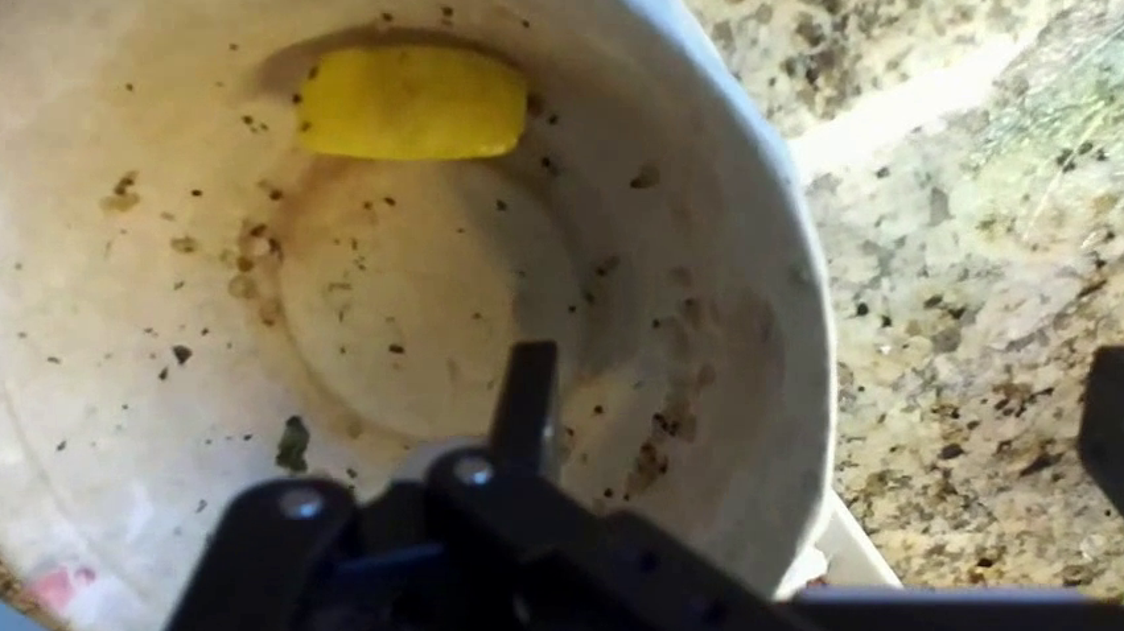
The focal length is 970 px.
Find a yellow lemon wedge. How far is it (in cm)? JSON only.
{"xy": [402, 102], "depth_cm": 20.7}
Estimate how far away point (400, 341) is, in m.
0.265
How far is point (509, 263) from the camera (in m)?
0.254
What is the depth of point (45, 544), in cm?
20.4
